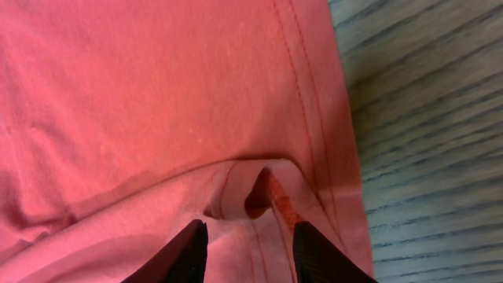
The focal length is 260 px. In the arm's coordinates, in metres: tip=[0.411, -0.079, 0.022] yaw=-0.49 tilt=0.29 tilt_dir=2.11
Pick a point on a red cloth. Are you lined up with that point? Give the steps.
Red cloth: pixel (170, 97)
Going straight down, the gripper lands at: (262, 200)
Offset right in the picture ≈ -0.047 m
Offset up in the picture ≈ 0.045 m
Picture right, in the arm's axes = (cos(yaw), sin(yaw)) = (cos(-0.49), sin(-0.49)) = (0.882, -0.471)
Picture up, in the arm's axes = (-sin(yaw), cos(yaw)) = (0.471, 0.882)
Move = offset right × picture right + offset up × picture up = -0.047 × (0.882, -0.471) + 0.045 × (0.471, 0.882) = (-0.020, 0.062) m
New position = tip + move = (0.411, -0.079) + (-0.020, 0.062) = (0.391, -0.017) m
Length of the move = √((-0.020)² + 0.062²) = 0.065 m
Lined up (within 0.02 m)? 0.065 ≥ 0.02, so no
